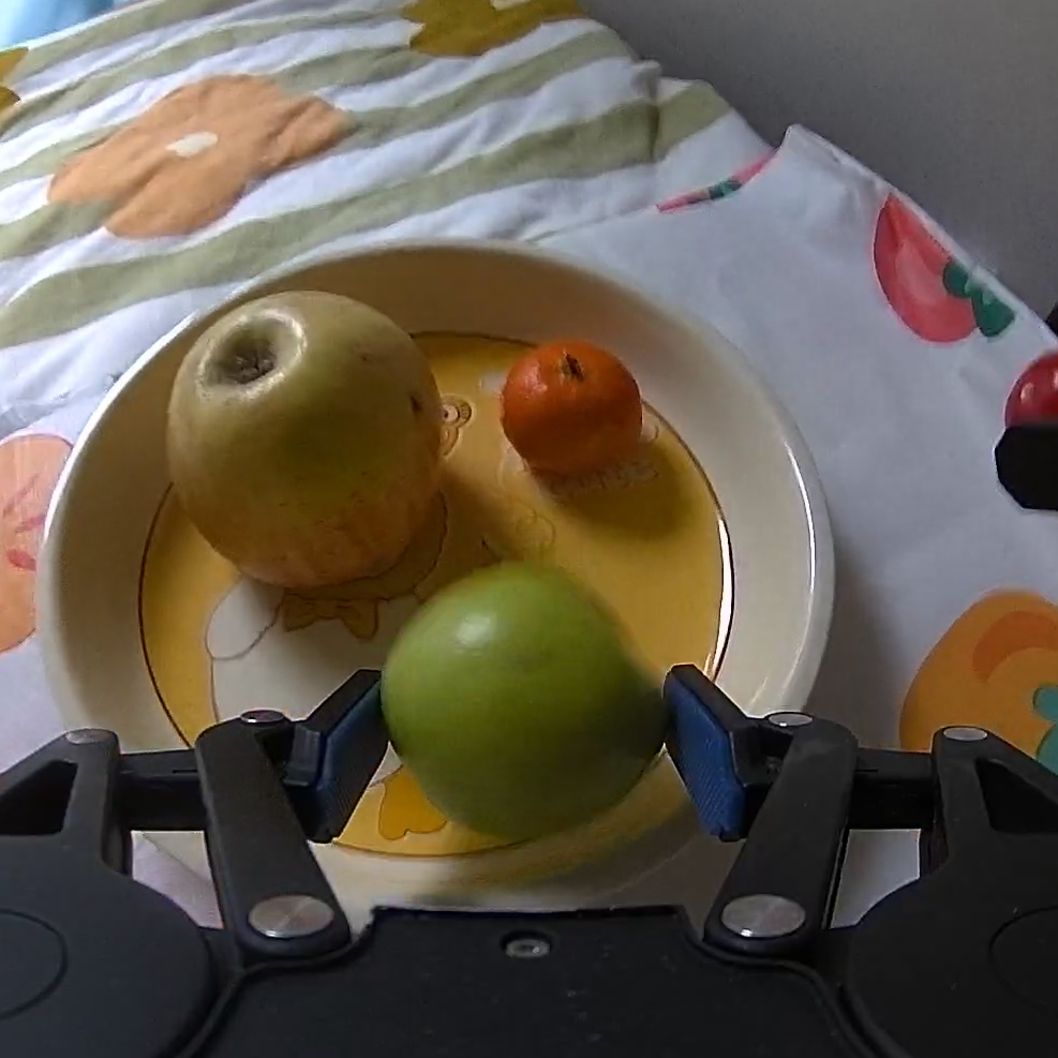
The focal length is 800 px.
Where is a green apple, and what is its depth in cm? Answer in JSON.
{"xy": [520, 712], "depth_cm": 12.1}
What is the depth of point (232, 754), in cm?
9.5
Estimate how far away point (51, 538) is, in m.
0.18
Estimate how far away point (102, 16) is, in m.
0.83
